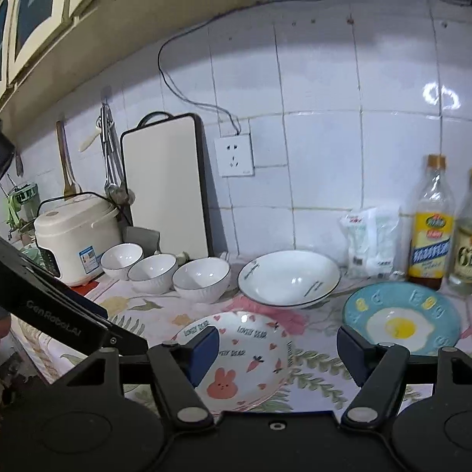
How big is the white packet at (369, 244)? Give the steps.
Actual size ≈ 13.2 cm
Opposite edges: (369, 208), (369, 276)
Size in the image = 276 − 208 = 68 px
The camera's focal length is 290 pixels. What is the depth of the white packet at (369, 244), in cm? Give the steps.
Depth = focal length × actual size ÷ size in the image = 290 × 13.2 ÷ 68 = 56.3 cm
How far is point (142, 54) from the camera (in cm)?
51.0
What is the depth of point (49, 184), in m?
0.91
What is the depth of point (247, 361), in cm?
40.7
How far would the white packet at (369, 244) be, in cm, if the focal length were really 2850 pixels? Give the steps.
Depth = focal length × actual size ÷ size in the image = 2850 × 13.2 ÷ 68 = 553.2 cm
